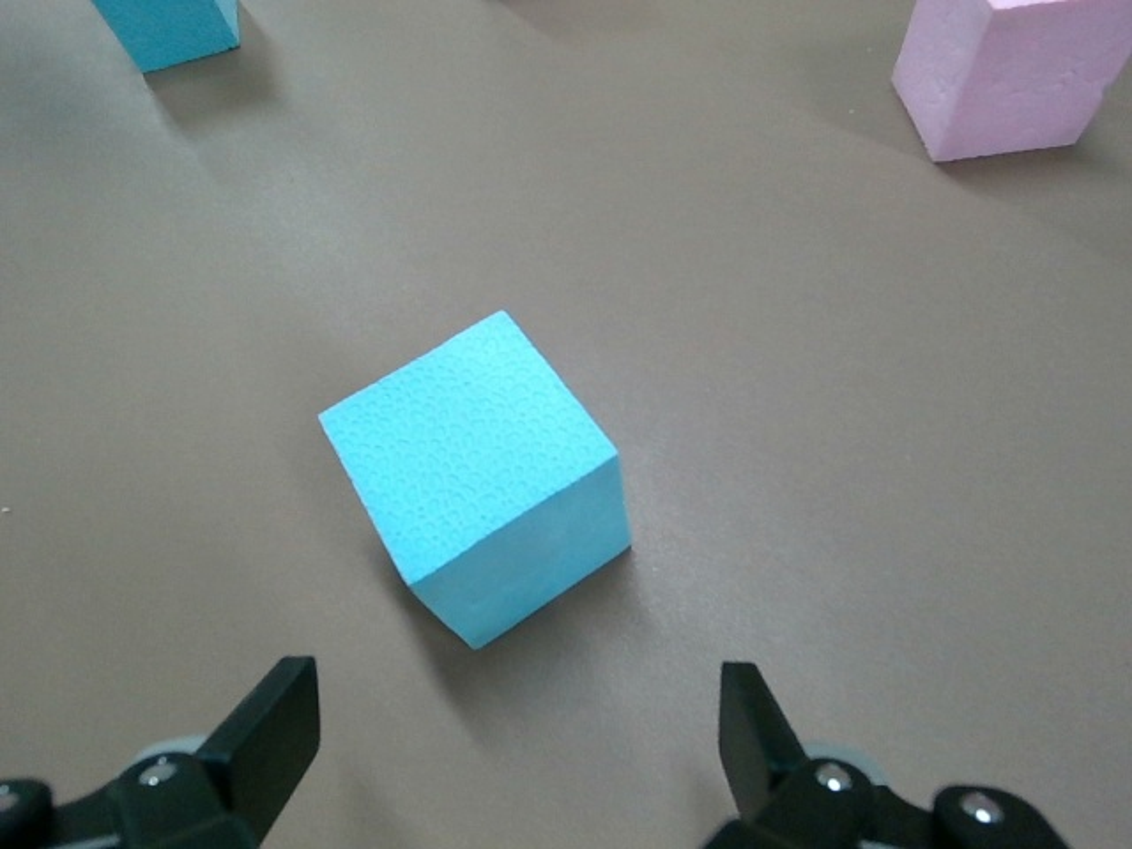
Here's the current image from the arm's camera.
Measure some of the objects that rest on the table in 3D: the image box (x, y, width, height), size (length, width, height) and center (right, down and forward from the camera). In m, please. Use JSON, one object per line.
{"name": "blue foam cube", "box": [320, 313, 310, 334], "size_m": [0.060, 0.058, 0.063], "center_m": [-0.022, 0.020, 0.200]}

